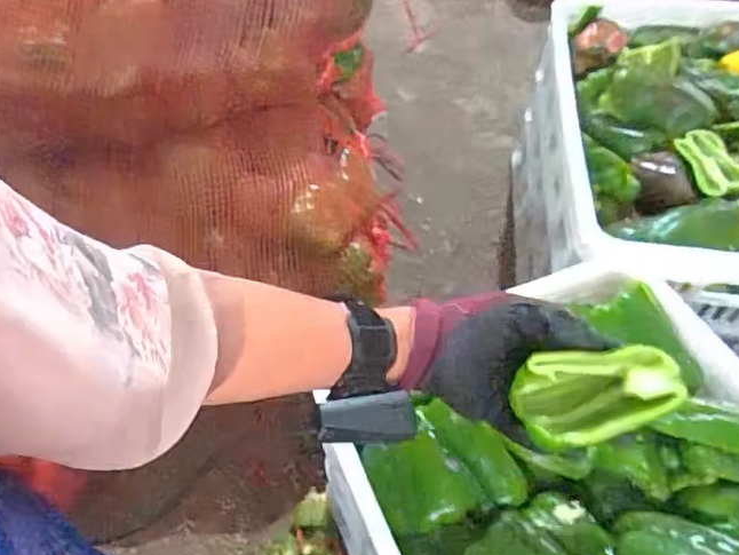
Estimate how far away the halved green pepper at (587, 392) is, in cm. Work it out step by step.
Edges: (510, 405), (689, 389)
Physical size ≈ 12.1 cm
Size in pixels = √((689 − 510)² + (405 − 389)²) = 180 px
Focal length ≈ 640 px
Depth = focal length × physical size / size in pixels = 640 × 12.1 / 180 = 43.0 cm
